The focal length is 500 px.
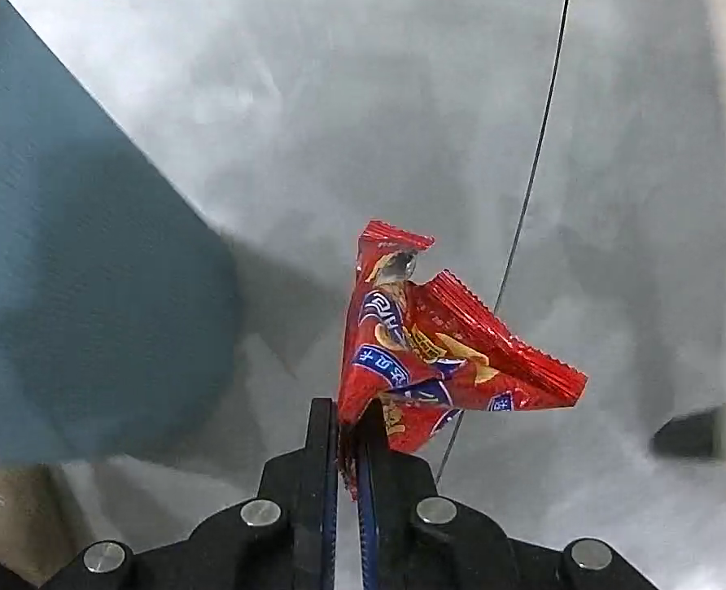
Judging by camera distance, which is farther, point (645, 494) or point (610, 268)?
point (610, 268)

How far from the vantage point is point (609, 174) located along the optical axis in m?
0.318

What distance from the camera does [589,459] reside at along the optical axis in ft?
0.903

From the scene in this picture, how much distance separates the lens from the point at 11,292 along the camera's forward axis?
0.489 feet

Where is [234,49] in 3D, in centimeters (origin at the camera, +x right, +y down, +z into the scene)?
(-11.7, -22.8, 41.4)

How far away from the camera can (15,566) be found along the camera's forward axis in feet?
0.827

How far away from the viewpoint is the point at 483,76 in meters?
0.356

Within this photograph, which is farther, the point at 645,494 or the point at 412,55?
the point at 412,55

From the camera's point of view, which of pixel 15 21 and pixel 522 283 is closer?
pixel 15 21

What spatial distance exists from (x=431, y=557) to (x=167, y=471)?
11.93 inches

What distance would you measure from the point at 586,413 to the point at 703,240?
0.151m

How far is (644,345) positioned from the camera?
0.286 m

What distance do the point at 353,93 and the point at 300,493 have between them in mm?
347

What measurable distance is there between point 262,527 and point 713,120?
1.379 feet

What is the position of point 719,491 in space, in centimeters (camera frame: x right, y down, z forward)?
(23.6, 13.0, 24.9)

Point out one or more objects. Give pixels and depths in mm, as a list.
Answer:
- red snack wrapper (432, 347): 121 mm
- teal bin wall (10, 290): 148 mm

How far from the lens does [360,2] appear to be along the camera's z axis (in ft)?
1.317

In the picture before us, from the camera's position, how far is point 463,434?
0.968 feet
